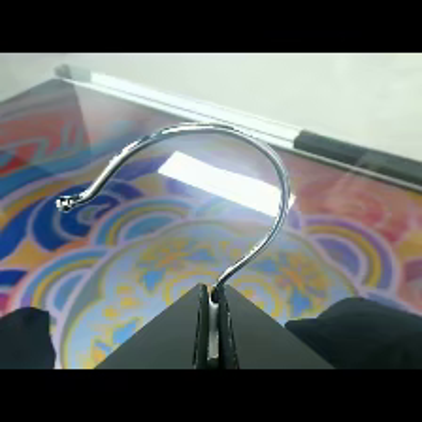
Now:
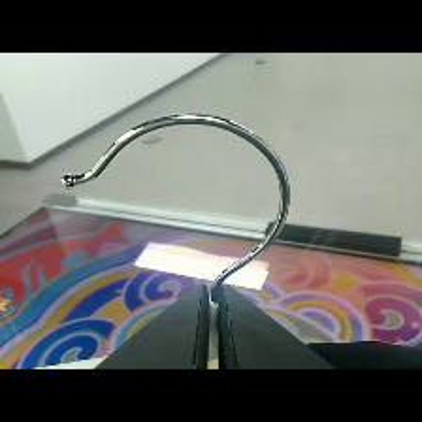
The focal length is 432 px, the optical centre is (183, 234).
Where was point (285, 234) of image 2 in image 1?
[326, 150]
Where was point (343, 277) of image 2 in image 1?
[386, 211]
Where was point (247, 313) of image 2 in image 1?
on the gripper
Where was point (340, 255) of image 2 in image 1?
[388, 184]
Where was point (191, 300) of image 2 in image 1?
on the gripper
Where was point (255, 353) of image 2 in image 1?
on the gripper
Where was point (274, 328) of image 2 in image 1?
on the gripper
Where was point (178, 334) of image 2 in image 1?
on the gripper
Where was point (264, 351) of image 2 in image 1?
on the gripper
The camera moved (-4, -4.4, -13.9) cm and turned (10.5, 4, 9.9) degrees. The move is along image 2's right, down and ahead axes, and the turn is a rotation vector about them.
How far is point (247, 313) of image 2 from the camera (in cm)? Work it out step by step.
Same point in image 1: it moves with the camera, so can't triangulate
Depth ≈ 13.4 cm
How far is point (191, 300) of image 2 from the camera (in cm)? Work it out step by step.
Same point in image 1: it moves with the camera, so can't triangulate
Depth ≈ 14.7 cm
